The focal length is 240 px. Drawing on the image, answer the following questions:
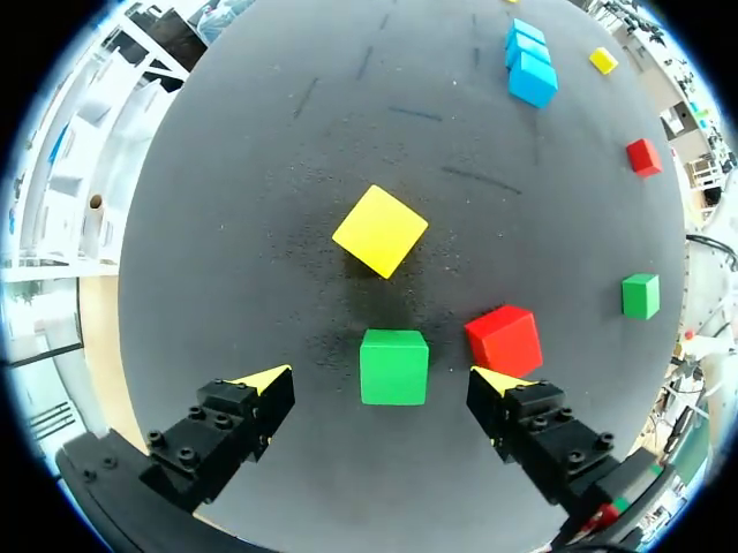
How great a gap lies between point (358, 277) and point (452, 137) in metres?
0.102

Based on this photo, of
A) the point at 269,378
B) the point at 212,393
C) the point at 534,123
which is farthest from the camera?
the point at 534,123

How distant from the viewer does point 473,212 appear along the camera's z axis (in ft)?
0.414

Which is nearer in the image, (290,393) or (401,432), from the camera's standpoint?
(290,393)

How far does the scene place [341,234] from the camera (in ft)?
0.326

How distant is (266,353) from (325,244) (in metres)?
0.075

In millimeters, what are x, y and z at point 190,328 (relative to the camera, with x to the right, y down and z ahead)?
(-137, 34, 134)

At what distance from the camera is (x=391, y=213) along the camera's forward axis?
3.94 inches

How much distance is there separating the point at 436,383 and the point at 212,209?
0.595 feet

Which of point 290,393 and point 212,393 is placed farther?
point 290,393

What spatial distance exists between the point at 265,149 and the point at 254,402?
0.144 meters

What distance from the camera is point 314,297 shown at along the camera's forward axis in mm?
131

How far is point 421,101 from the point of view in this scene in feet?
0.408

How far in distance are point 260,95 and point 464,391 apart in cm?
25.2

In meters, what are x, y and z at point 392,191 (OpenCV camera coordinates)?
(0.007, -0.049, 0.127)

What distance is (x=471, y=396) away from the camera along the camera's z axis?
9.8 centimetres

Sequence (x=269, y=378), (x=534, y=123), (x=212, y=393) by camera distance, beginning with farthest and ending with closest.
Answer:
(x=534, y=123) → (x=269, y=378) → (x=212, y=393)

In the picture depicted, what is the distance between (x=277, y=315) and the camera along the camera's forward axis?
0.131 meters

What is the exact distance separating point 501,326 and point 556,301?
2.39 inches

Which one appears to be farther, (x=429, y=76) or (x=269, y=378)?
(x=429, y=76)

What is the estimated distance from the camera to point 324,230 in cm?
12.9

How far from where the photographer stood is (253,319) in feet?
0.433

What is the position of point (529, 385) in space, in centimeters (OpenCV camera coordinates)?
(5.4, 3.7, 7.0)
